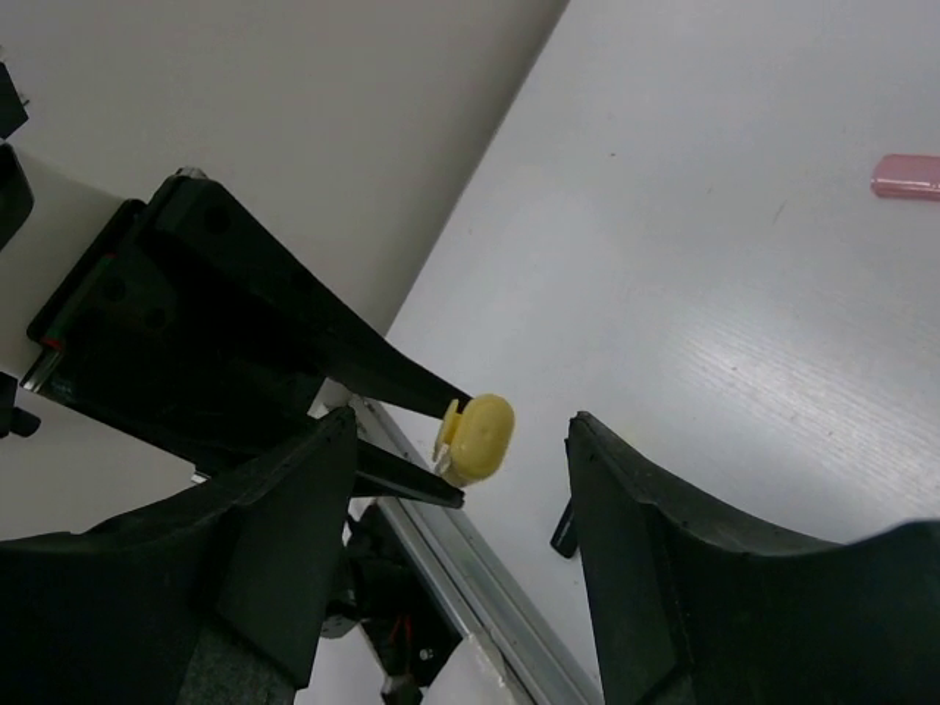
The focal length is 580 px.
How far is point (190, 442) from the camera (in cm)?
16.7
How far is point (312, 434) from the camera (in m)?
0.123
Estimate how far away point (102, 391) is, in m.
0.148
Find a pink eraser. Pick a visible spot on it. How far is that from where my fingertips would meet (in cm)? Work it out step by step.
Where the fingertips would meet: pixel (460, 422), depth ~ 14.9 cm
Pink eraser: pixel (902, 175), depth ~ 37.5 cm
Forward = object depth - fingertip depth = 37.5 - 14.9 = 22.6 cm
Right of the fingertips ~ 28.2 cm
Down from the fingertips ~ -13.3 cm
Total distance = sqrt(forward**2 + right**2 + down**2) = sqrt(22.6**2 + 28.2**2 + (-13.3)**2) = 38.5 cm
